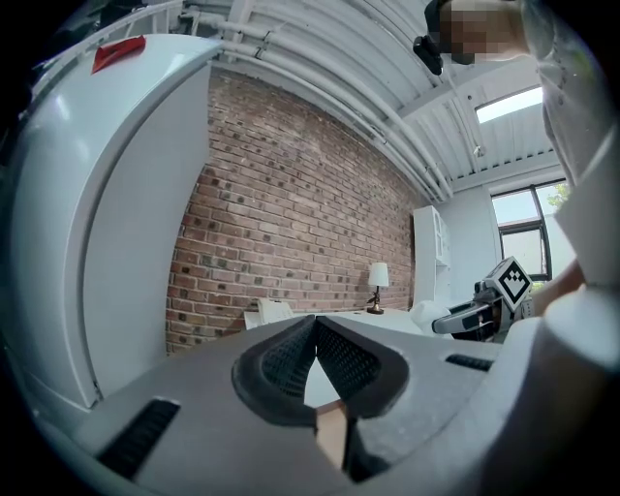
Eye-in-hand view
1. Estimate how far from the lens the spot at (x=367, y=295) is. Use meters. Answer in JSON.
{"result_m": 1.12}
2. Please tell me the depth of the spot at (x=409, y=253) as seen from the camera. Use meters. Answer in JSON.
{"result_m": 1.55}
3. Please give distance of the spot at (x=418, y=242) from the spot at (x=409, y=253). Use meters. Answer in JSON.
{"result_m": 0.17}
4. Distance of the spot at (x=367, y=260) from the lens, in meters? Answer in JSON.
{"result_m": 1.15}
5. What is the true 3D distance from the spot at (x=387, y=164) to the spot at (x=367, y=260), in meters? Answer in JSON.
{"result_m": 1.28}
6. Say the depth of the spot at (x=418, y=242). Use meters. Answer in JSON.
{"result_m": 1.49}
